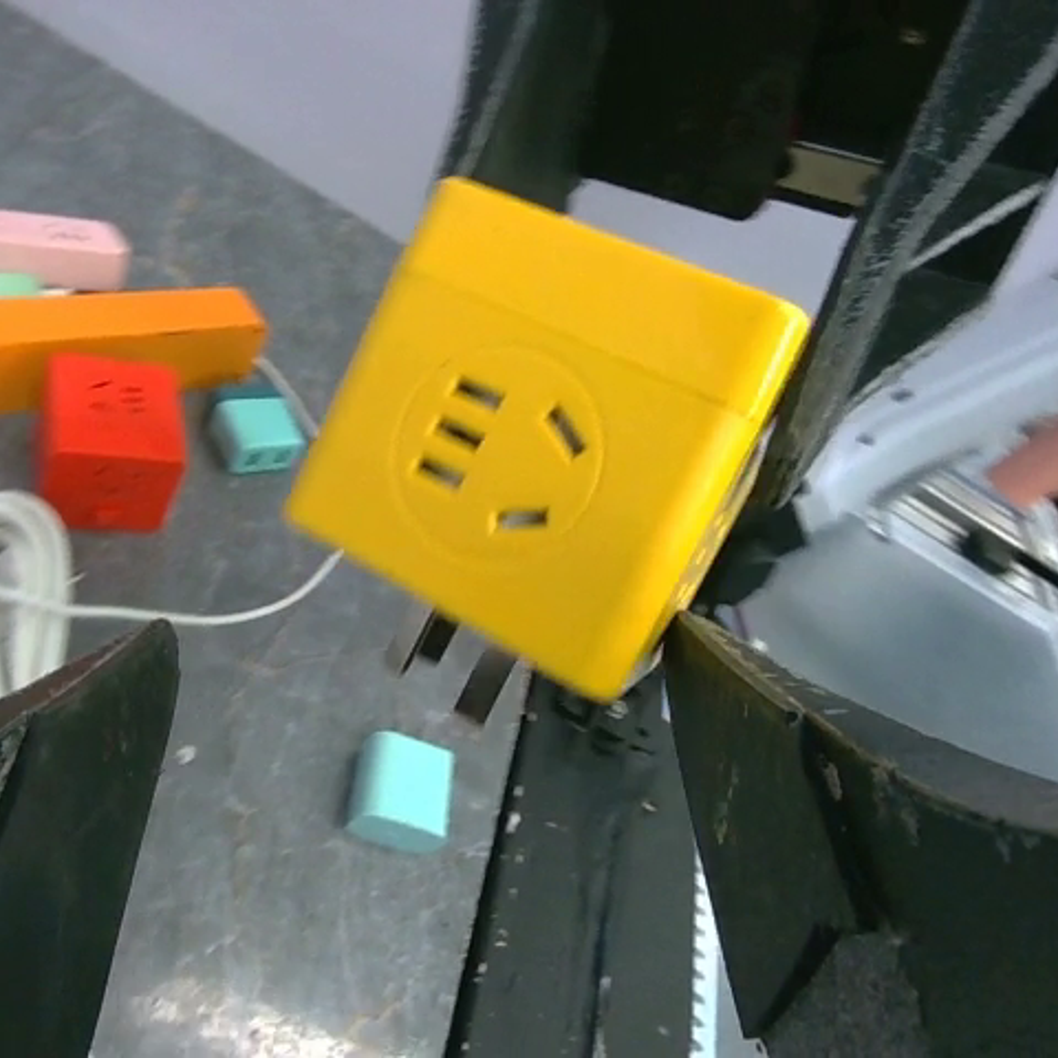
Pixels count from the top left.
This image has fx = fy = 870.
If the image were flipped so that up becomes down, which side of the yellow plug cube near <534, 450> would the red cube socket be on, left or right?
left
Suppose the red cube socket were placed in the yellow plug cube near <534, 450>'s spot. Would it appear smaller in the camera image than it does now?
no
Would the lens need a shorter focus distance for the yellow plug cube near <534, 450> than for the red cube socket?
yes
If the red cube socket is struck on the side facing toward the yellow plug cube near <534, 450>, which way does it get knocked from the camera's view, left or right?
left
